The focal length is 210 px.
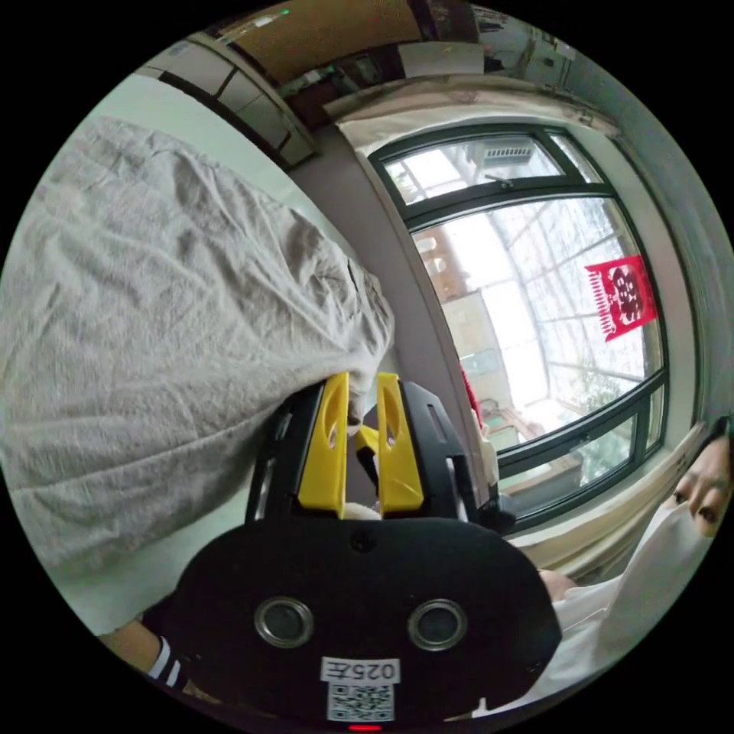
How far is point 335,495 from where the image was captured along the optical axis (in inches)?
2.42

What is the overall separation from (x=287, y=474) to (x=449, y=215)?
4.252ft

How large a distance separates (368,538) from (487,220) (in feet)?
4.59

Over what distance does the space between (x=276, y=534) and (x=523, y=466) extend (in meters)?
1.41

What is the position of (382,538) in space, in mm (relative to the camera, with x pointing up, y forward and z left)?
(-42, 46, -3)

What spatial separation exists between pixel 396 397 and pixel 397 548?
0.07m

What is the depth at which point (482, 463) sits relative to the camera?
0.79 m

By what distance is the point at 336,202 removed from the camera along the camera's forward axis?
0.76 metres

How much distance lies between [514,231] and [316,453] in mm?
1419

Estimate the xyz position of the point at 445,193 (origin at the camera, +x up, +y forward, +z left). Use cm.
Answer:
(98.4, 88.1, -40.8)

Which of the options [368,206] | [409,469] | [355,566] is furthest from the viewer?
[368,206]

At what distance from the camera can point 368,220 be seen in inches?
29.36

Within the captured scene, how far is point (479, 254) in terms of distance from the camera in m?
0.96

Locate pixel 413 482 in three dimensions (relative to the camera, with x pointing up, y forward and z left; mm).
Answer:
(-36, 66, -14)

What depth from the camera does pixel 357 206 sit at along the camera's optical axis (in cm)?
74.3

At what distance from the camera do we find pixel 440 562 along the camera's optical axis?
4.0cm

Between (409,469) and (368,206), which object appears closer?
(409,469)

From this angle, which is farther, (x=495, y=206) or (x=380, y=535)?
(x=495, y=206)

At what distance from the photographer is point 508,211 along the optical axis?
0.86 m

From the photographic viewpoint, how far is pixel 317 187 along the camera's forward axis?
763mm

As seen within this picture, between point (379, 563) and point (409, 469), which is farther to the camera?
point (409, 469)

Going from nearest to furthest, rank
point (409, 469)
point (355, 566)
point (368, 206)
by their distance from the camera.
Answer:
point (355, 566) < point (409, 469) < point (368, 206)
